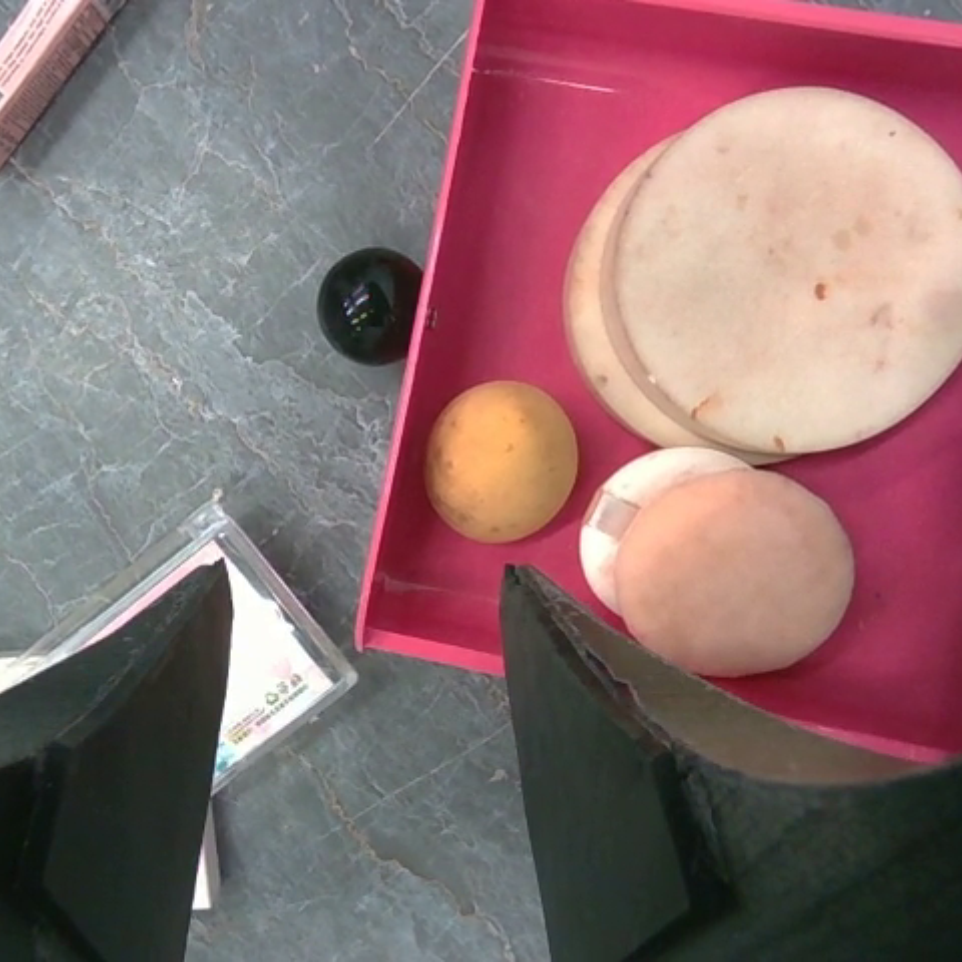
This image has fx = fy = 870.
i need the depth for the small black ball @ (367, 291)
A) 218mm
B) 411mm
A
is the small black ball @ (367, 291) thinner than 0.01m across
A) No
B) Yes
A
